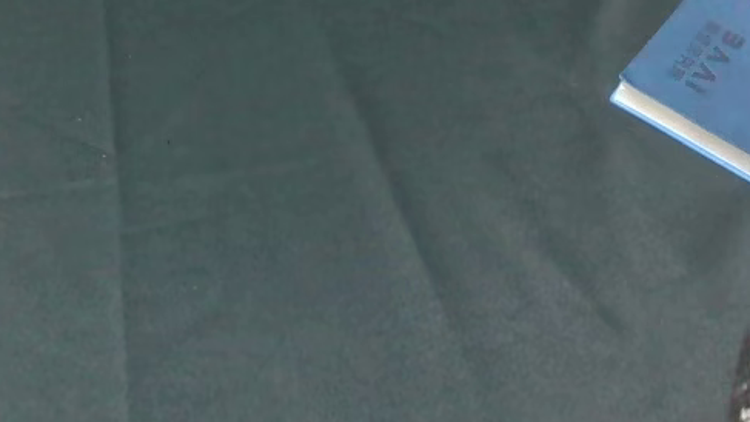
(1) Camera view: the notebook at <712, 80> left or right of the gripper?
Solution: right
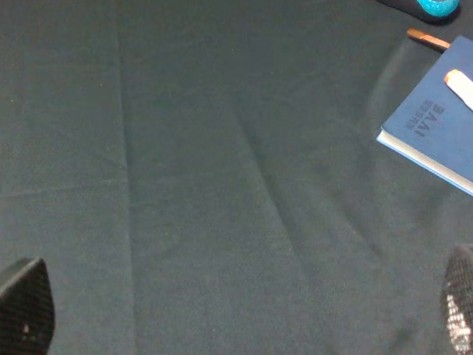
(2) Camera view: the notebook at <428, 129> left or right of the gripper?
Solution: right
